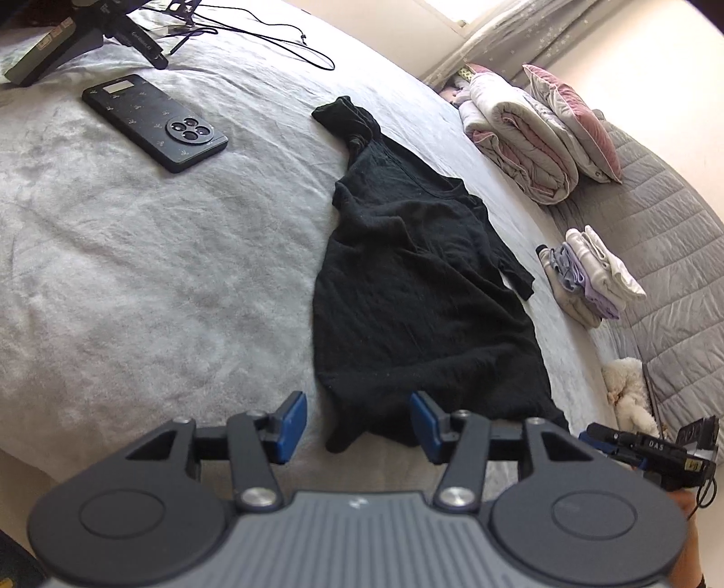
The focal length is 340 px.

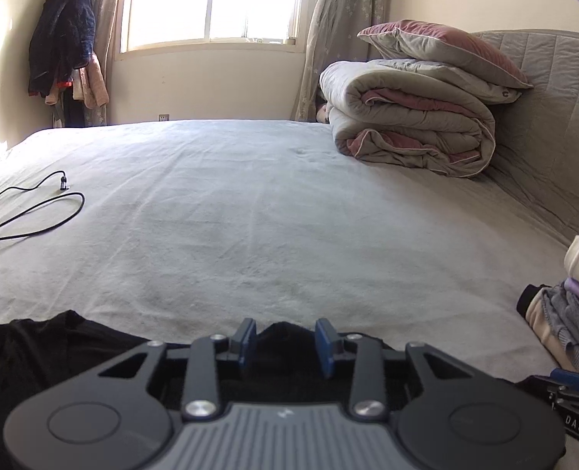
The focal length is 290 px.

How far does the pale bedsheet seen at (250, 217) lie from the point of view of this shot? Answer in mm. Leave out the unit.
393

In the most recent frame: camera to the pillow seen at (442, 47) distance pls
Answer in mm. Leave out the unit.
559

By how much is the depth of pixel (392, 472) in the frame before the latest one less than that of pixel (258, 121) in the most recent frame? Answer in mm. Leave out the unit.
878

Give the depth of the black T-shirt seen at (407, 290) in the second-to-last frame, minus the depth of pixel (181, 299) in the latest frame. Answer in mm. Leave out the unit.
59

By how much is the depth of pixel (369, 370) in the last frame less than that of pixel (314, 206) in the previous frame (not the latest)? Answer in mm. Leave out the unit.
220

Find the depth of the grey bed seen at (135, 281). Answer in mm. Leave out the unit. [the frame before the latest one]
163

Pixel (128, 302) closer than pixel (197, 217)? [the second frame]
Yes

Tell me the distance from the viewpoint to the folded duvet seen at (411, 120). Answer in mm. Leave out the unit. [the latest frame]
669

